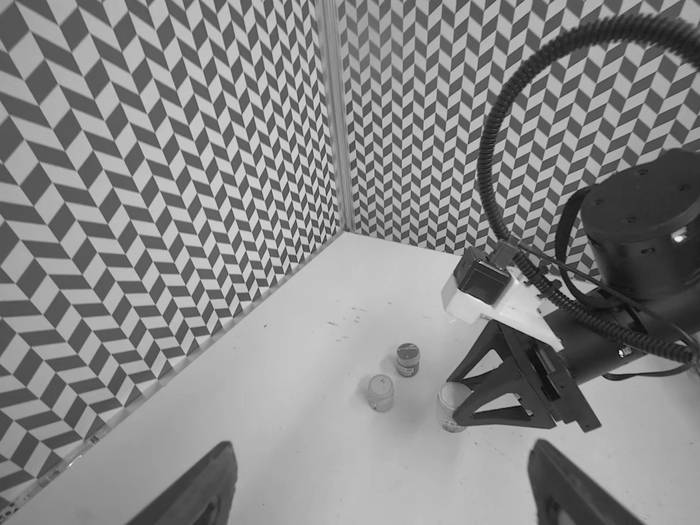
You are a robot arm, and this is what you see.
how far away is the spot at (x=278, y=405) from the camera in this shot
40.5cm
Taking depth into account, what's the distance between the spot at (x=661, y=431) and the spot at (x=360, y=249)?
59.0cm
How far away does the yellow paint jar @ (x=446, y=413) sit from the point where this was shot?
27.3cm
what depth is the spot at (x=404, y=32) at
58.6cm
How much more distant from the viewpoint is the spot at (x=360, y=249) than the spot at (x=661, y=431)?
42.4cm
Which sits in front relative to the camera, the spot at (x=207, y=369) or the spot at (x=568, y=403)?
the spot at (x=568, y=403)
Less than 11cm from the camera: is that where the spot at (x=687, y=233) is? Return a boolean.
false
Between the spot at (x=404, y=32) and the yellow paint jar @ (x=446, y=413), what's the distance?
63.3cm
